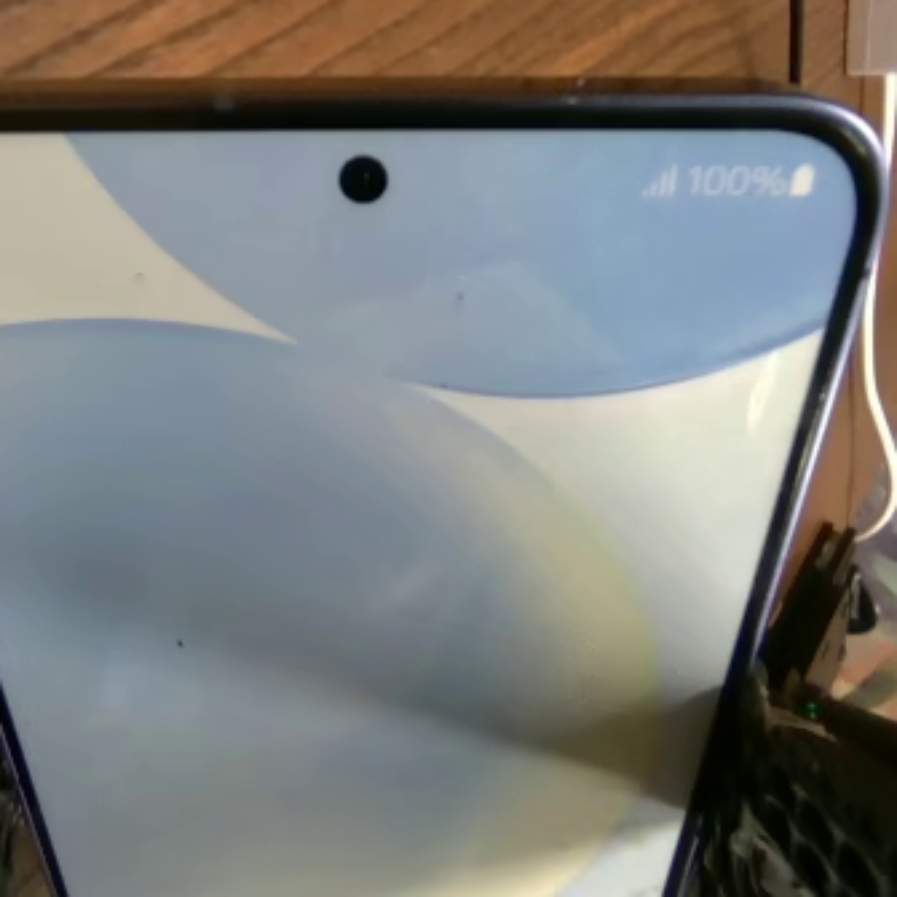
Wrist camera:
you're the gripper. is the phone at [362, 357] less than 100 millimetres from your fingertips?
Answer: Yes.
